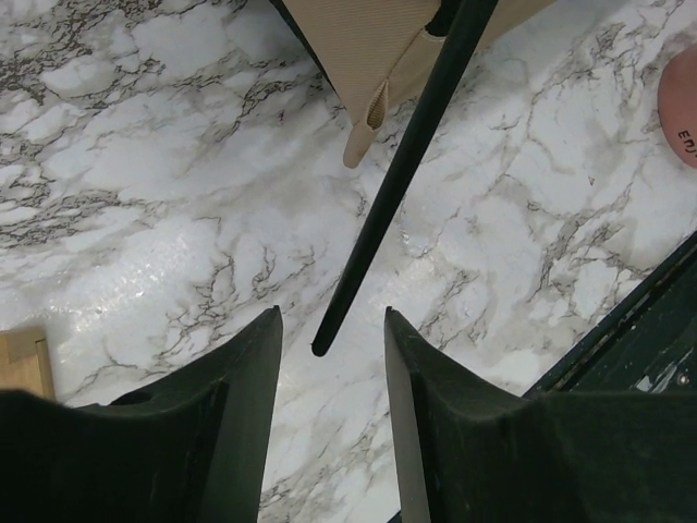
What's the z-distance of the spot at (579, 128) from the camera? 37.3 centimetres
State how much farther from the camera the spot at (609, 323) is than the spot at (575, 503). 35.2 centimetres
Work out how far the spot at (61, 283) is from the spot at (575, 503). 29.4 centimetres
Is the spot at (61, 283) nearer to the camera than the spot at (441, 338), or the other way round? the spot at (61, 283)
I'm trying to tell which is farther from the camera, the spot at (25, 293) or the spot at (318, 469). the spot at (318, 469)
